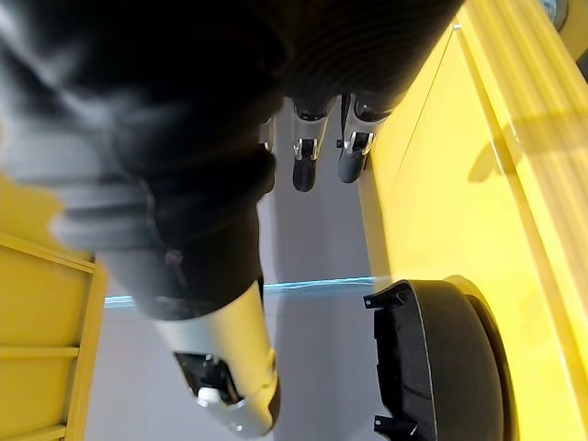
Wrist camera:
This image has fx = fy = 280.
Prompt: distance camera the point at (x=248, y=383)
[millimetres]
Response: It's 96mm away.

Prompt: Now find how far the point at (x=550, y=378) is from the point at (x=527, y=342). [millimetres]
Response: Looks like 23mm.

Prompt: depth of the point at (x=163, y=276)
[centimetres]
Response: That's 6.9cm.

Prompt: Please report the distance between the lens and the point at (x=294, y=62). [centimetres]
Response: 7.0cm or so.

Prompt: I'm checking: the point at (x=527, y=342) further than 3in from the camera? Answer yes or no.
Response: yes

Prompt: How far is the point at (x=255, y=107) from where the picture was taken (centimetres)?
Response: Approximately 5.5cm.

